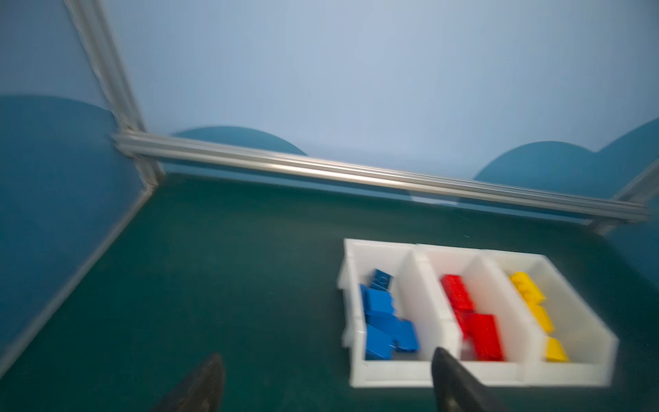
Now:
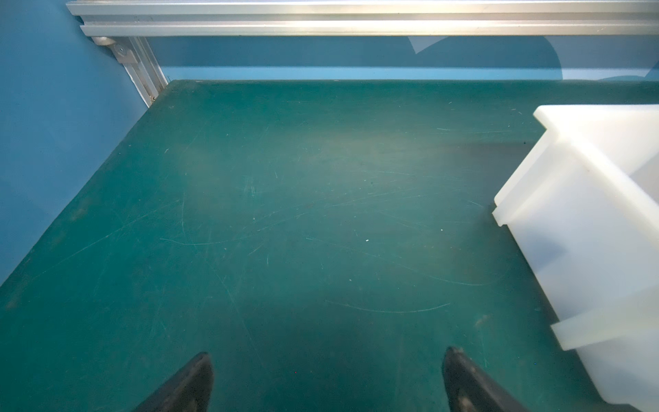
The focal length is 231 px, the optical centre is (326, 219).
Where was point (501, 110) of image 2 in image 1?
[368, 217]
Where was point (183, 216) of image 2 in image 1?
[169, 272]
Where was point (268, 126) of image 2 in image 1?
[228, 216]
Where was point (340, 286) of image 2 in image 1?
[251, 315]
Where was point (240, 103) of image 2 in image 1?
[212, 197]
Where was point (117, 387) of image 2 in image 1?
[130, 360]
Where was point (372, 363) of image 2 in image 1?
[259, 352]
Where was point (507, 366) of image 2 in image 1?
[320, 354]
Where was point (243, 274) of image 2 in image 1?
[201, 307]
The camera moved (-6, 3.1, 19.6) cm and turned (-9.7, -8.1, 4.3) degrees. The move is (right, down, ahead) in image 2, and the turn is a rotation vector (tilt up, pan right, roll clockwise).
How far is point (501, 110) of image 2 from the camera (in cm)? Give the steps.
Same point in image 1: (368, 217)
Lens distortion: small, but non-square pixels can throw off triangulation
Depth by eye ≈ 29.4 cm
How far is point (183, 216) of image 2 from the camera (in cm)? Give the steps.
Same point in image 1: (169, 272)
Lens distortion: small
With the camera's turn undone = (169, 272) rotated by (9.7, 8.1, -4.3) degrees = (219, 239)
Shift in x = 219 - 183 = 36 px
Pixels from centre = 219 - 326 = -107 px
Depth = (focal length * move right - pixels from centre * move ahead) / shift = (231 * (-6) - (-107) * 19.6) / 36 = (-1386 - (-2097.2)) / 36 = 711.2 / 36 = 19.8 cm
